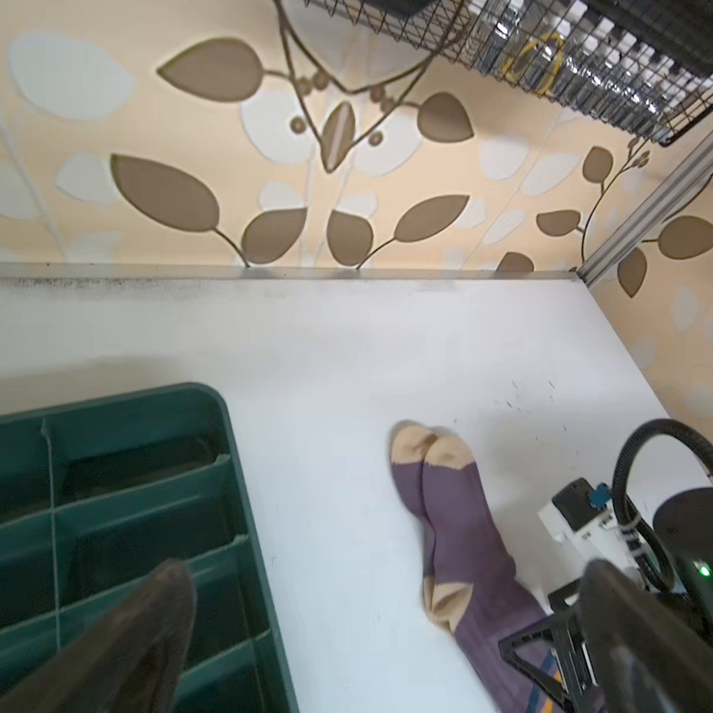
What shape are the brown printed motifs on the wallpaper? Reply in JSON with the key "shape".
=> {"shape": "leaf-shaped"}
How far off are the gripper fingertips from the green divided tray @ (3,494) (inches)?
=> 14.3 inches.
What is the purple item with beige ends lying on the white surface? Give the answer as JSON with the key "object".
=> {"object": "pair of socks"}
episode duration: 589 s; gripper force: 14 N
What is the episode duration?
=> 589 s
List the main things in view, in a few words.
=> socks, divided tray, wire basket, robot gripper, patterned wallpaper
